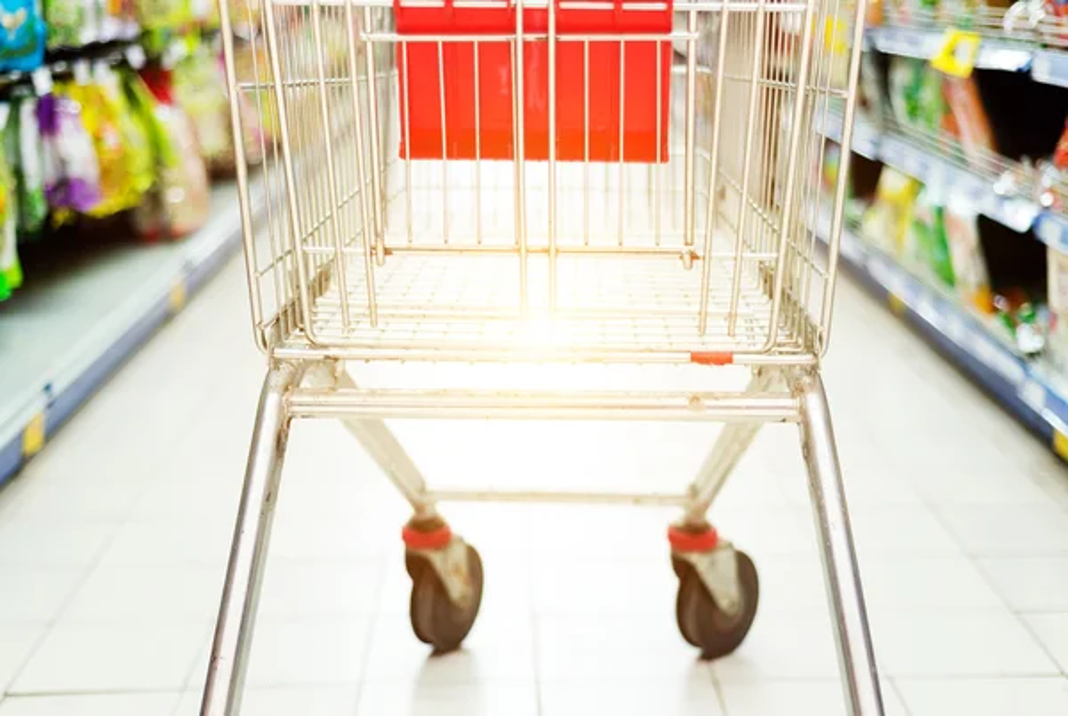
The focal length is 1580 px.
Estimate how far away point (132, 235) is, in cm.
288.4
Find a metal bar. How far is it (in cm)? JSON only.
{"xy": [515, 357], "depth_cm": 127.1}
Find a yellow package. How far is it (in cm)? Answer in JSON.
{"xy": [114, 141], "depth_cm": 252.2}
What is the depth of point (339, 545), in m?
1.880
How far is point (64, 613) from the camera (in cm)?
175.8
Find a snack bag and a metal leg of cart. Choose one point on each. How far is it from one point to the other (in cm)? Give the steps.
Snack bag: at (173, 166), depth: about 277.3 cm
Metal leg of cart: at (422, 533), depth: about 164.2 cm
Offset in the image plane: about 73.4 cm
Depth offset = 277.3 - 164.2 = 113.1 cm
Total distance = sqrt(offset in the image plane^2 + depth offset^2) = sqrt(73.4^2 + 113.1^2) = 134.8 cm
